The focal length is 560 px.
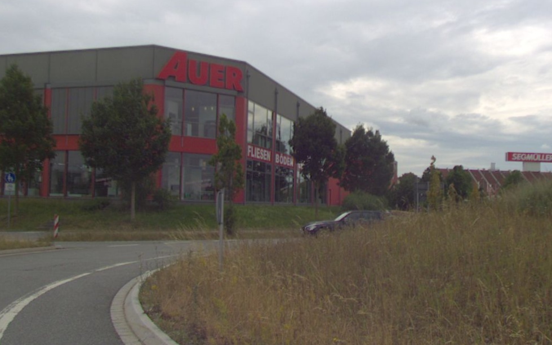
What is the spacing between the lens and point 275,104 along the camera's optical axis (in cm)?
5010

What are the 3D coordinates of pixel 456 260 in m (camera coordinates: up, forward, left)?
(-1.15, 7.46, -2.43)

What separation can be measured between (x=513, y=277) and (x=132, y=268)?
894 centimetres

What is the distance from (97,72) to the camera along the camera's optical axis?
41.2m

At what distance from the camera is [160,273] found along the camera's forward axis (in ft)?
35.3

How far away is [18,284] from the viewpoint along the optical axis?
1013cm

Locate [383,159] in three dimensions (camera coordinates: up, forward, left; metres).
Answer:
(1.25, 58.25, -11.25)

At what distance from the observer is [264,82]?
47.4m

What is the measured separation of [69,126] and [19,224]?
10305 millimetres

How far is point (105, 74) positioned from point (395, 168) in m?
31.6

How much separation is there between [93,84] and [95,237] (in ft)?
59.8

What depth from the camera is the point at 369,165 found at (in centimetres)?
5891

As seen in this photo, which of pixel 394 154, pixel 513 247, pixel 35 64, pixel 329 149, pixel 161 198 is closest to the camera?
pixel 513 247

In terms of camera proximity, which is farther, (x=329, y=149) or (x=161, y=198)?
(x=329, y=149)

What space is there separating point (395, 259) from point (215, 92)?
35594 mm

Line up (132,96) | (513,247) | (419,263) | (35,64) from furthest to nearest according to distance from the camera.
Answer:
(35,64), (132,96), (513,247), (419,263)

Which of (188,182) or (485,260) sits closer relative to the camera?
(485,260)

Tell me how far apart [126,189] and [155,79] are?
26.8ft

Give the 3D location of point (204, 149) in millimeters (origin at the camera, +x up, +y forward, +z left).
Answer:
(1623, 41434, 5210)

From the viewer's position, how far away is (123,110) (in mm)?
31534

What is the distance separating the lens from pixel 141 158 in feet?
102

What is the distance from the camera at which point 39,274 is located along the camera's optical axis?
38.5ft
